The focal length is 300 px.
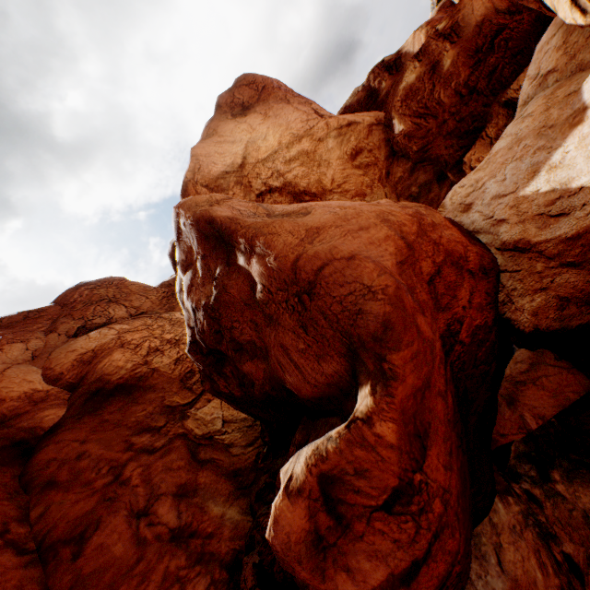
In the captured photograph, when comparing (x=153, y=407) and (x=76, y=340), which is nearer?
(x=153, y=407)

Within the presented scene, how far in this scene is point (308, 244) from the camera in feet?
19.1

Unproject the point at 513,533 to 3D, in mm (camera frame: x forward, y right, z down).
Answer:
(8922, 6622, 7207)

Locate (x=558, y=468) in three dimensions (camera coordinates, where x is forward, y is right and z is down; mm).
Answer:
(10234, 9131, 6029)

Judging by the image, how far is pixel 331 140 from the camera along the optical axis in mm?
20250

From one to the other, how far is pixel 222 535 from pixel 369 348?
1028cm

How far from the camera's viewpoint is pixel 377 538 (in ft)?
16.4

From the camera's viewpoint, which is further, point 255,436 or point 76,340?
point 76,340

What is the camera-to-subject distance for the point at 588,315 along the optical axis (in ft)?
26.1

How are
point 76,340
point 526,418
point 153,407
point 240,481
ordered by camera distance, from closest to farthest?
1. point 526,418
2. point 240,481
3. point 153,407
4. point 76,340

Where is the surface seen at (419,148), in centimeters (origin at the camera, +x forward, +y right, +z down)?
(1947, 824, -964)

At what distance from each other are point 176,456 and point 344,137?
20.7 meters

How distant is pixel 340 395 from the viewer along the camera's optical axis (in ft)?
20.1

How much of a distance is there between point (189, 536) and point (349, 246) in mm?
11385

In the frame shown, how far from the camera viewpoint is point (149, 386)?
46.7 feet

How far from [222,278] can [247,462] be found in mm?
9515

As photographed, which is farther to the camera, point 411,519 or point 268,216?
point 268,216

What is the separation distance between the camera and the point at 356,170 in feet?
64.6

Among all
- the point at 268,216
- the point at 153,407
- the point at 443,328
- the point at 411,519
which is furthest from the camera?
the point at 153,407

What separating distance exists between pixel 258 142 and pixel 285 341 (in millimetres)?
18142

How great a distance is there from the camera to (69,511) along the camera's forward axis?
10094 mm

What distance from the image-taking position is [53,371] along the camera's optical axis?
14.4 m

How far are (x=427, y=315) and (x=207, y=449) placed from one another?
36.8 ft
